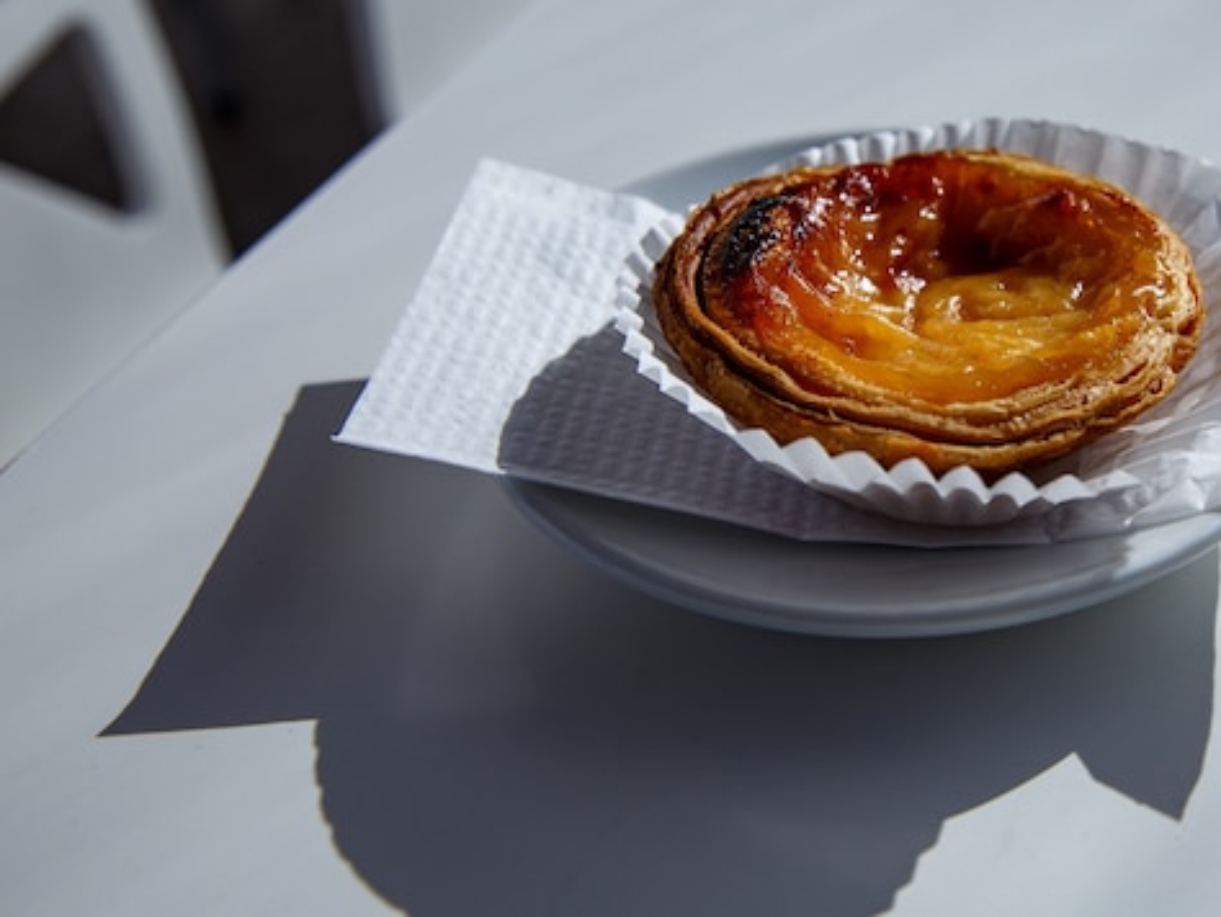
Prompt: how long the custard tart in real life
Tell me briefly.
Response: Approximately 83 mm.

